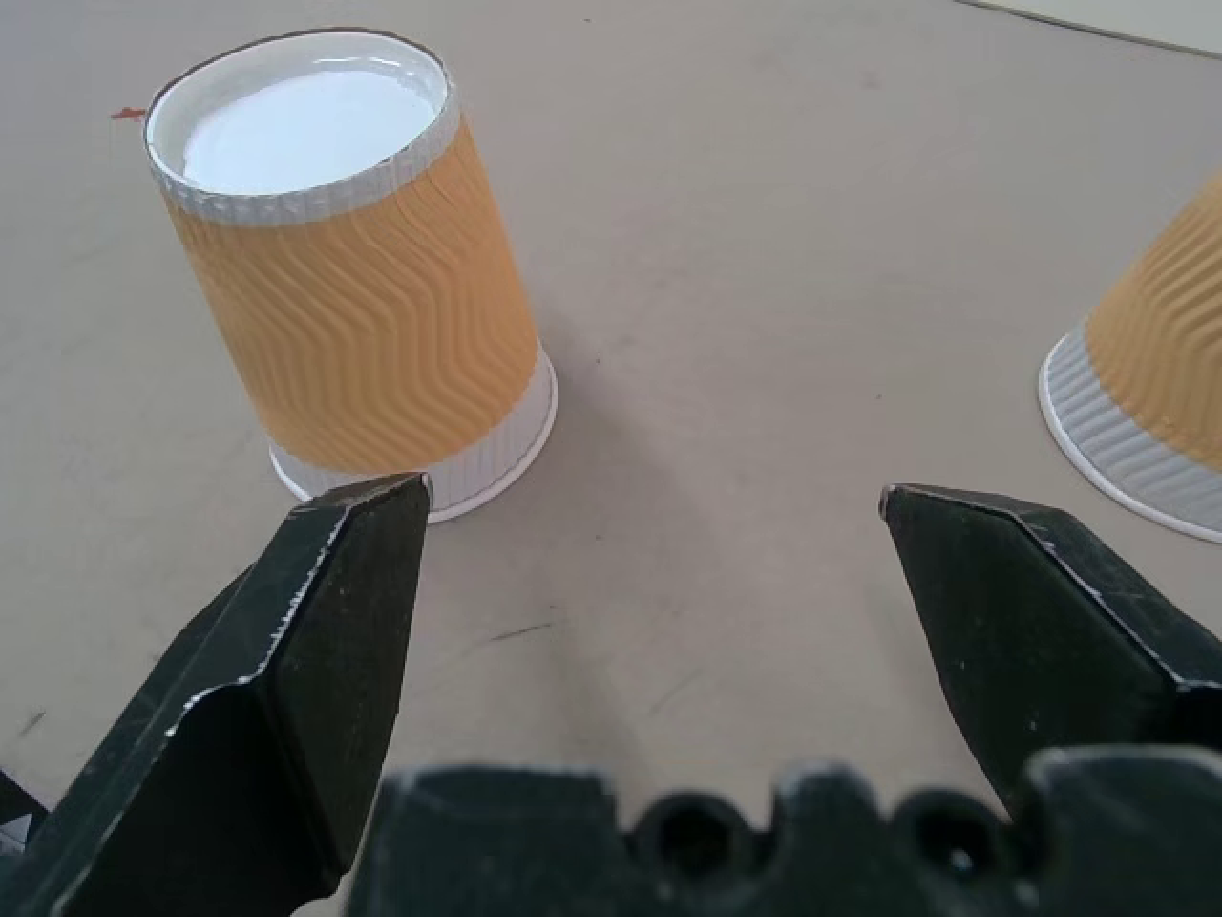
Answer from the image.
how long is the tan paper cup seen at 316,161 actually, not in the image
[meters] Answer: Roughly 0.105 metres
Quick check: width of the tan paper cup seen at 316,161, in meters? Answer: Roughly 0.059 metres
